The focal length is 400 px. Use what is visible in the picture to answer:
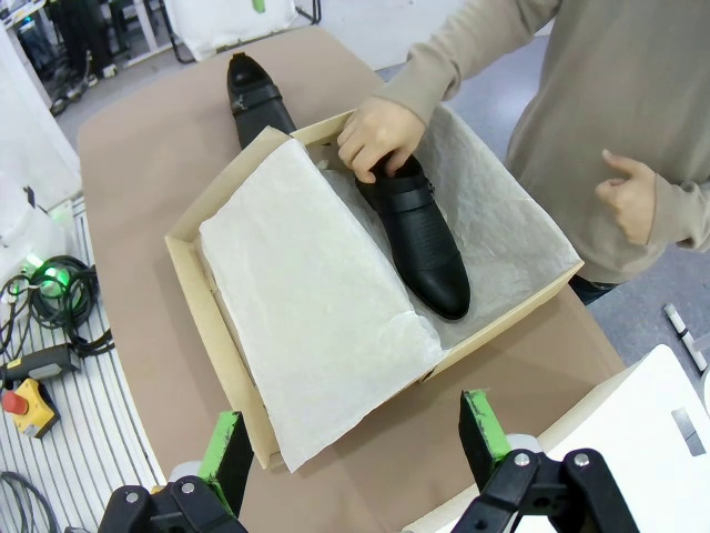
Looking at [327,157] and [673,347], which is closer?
[327,157]

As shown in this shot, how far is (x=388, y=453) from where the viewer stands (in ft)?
1.403

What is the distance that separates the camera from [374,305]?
15.45 inches

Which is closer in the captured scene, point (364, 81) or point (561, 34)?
point (561, 34)

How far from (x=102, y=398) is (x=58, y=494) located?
205 millimetres

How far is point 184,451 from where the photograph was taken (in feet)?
1.384

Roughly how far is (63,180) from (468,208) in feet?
5.222

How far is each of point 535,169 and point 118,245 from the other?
2.245ft

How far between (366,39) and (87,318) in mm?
2484

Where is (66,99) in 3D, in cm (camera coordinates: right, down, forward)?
(-202.0, -121.8, 209.9)

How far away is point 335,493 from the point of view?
406 mm

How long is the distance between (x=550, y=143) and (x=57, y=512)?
3.352 feet

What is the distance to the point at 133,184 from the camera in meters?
0.603

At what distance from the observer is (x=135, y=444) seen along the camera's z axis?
0.536 meters

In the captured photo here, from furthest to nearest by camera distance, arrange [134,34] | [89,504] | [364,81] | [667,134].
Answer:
[134,34] > [364,81] > [89,504] > [667,134]

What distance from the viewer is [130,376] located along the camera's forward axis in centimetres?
46.1

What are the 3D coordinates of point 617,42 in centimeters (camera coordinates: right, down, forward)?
(33.3, -29.4, 37.4)

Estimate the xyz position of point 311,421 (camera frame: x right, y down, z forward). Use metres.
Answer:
(-0.044, 0.146, 0.381)

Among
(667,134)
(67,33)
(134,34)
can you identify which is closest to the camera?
(667,134)

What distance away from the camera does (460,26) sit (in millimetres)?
443

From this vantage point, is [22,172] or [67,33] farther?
[67,33]

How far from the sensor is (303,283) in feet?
1.433

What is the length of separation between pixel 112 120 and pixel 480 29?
71.1 centimetres
